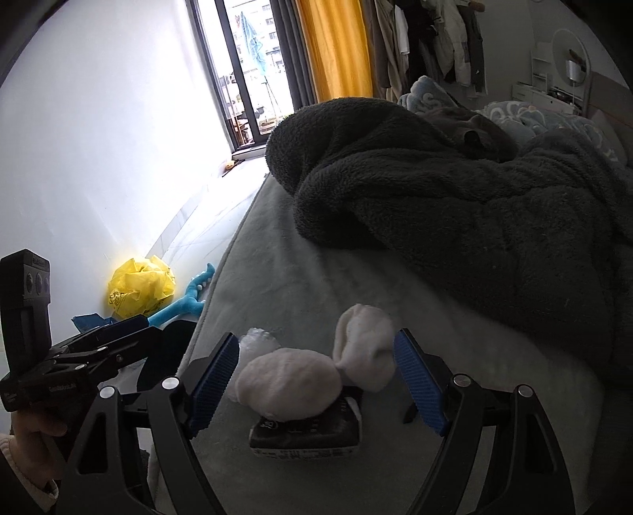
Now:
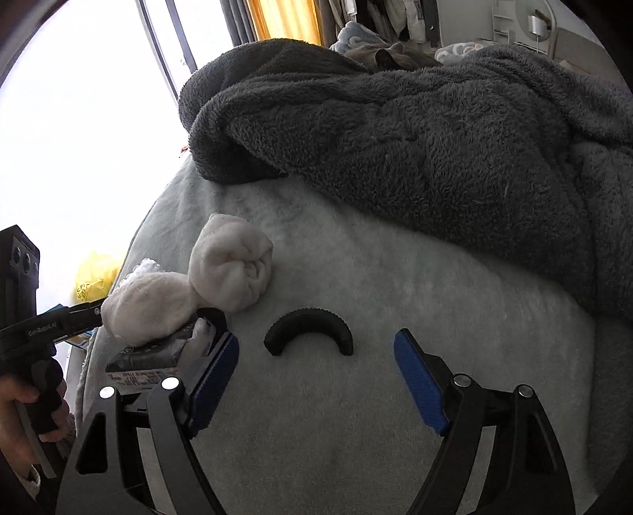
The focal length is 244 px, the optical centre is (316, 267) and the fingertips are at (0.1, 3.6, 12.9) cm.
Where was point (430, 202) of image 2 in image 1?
[515, 305]
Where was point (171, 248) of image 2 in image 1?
[280, 311]
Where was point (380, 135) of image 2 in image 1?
[489, 244]
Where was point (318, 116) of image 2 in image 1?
[442, 216]
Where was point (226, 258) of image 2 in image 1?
[384, 353]
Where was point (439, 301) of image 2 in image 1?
[511, 379]
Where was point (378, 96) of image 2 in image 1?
[480, 195]
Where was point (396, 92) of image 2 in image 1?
[494, 192]
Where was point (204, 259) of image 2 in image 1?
[371, 355]
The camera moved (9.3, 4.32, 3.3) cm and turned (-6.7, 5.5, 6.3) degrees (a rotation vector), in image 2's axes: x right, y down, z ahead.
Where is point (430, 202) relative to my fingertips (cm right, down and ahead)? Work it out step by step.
Match in image 1: (515, 305)
Lens distortion: too large to triangulate
Estimated depth ≈ 16.3 cm
Right of the camera ≈ 8.5 cm
Down from the camera ≈ -4.8 cm
Offset = (right, down, depth) − fingertips = (8.5, -4.8, 16.3) − (0.1, 3.6, 12.9) = (8.4, -8.4, 3.4) cm
Would the fingertips close on that exact spot? no
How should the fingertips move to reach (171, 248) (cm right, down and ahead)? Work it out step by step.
Match in image 1: (280, 311)
Lens distortion: too large to triangulate
Estimated depth ≈ 22.2 cm
Right of the camera ≈ -15.2 cm
Down from the camera ≈ -2.0 cm
Offset = (right, down, depth) − fingertips = (-15.2, -2.0, 22.2) − (0.1, 3.6, 12.9) = (-15.3, -5.6, 9.3) cm
Would the fingertips close on that exact spot? no
